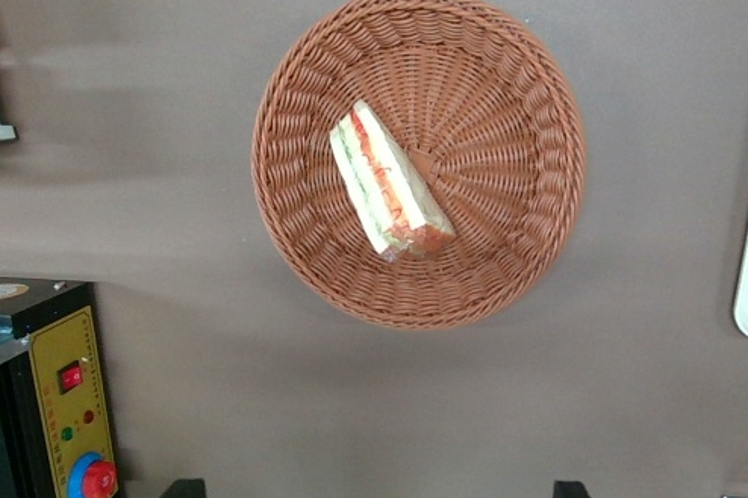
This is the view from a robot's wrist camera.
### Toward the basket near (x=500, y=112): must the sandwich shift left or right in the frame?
Right.

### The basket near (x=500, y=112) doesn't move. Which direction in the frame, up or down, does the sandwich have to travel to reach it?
Up.

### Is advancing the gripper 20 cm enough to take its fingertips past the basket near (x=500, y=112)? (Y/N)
N.

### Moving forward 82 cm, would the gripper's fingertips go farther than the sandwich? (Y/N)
Y.

